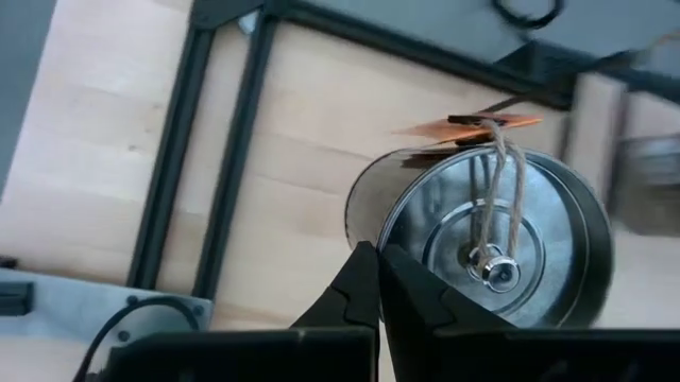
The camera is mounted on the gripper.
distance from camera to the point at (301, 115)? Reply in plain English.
Maybe 34.9 cm.
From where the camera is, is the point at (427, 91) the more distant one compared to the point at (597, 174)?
Yes.
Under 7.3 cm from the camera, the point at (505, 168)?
No.
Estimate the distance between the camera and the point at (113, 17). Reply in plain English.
Close to 30.5 cm.
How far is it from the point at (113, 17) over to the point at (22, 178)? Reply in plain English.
Somewhere around 16.0 cm.
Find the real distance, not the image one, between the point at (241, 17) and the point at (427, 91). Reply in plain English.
They're about 20.5 cm apart.
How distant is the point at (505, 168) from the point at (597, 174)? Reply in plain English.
About 17.6 cm apart.
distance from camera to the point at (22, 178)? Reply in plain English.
28.9 cm, roughly.
